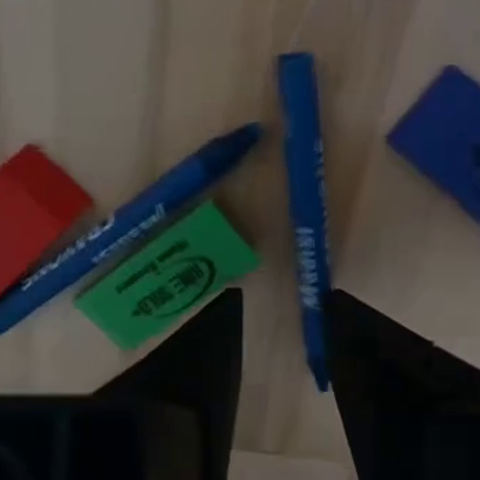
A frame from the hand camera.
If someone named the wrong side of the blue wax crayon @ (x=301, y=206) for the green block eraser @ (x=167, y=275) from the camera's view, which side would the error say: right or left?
right
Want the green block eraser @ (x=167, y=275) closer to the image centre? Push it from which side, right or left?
left
